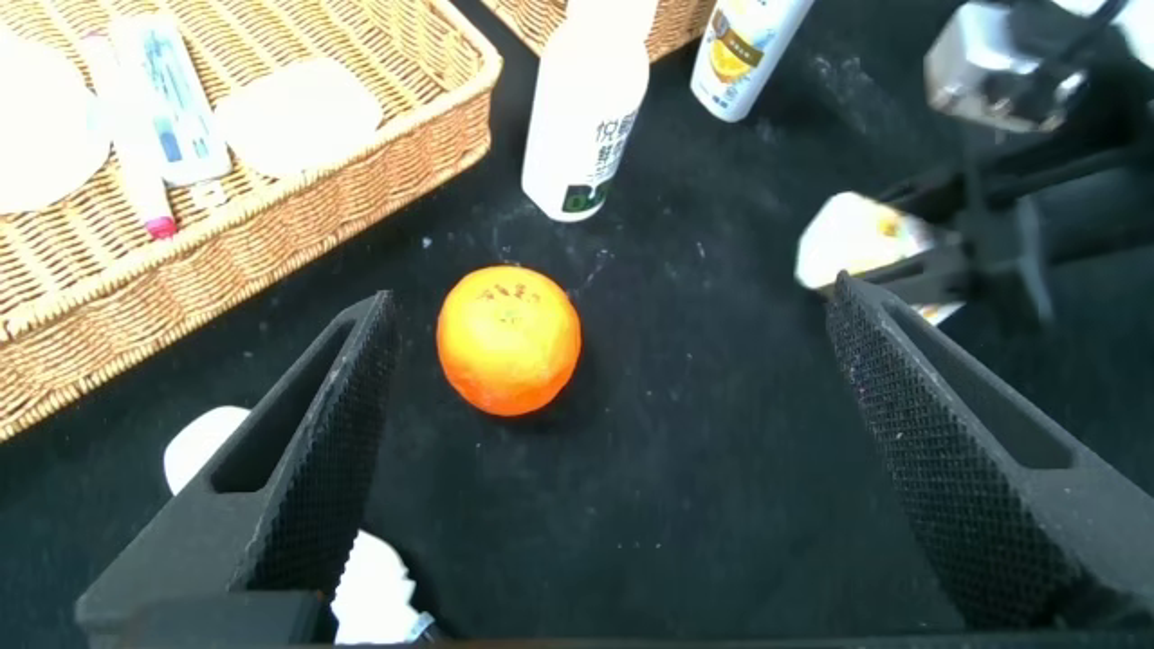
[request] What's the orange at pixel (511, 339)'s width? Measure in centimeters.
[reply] about 6.9 centimeters
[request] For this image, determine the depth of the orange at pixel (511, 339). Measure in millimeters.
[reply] about 266 millimeters
